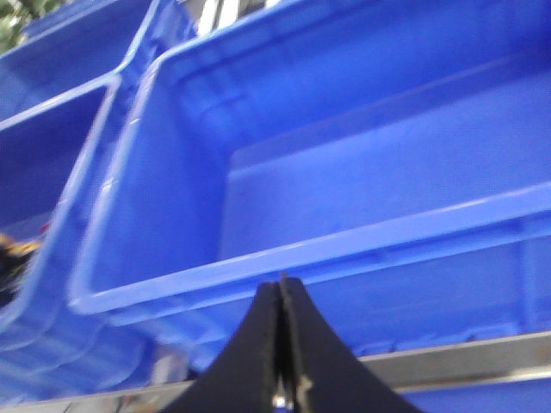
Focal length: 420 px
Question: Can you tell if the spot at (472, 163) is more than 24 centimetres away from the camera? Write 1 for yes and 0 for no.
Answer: 1

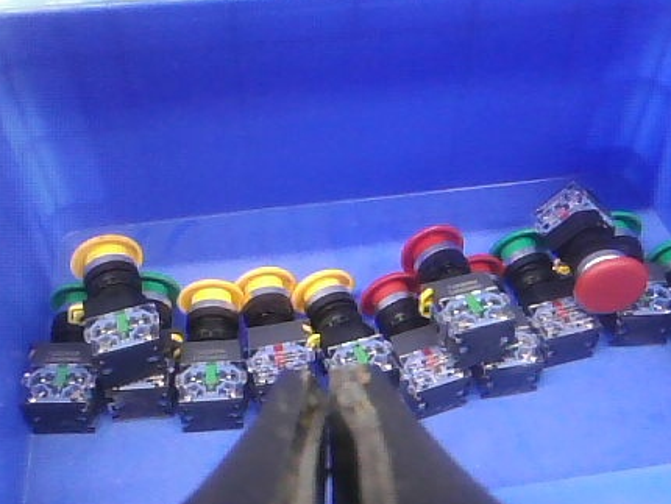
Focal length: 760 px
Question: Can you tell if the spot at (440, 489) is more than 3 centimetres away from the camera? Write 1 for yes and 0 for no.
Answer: 1

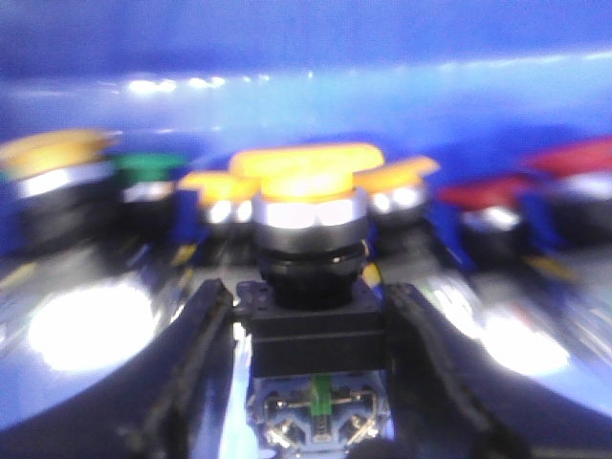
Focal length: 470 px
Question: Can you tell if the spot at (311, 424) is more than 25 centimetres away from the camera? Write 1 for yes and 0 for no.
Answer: 0

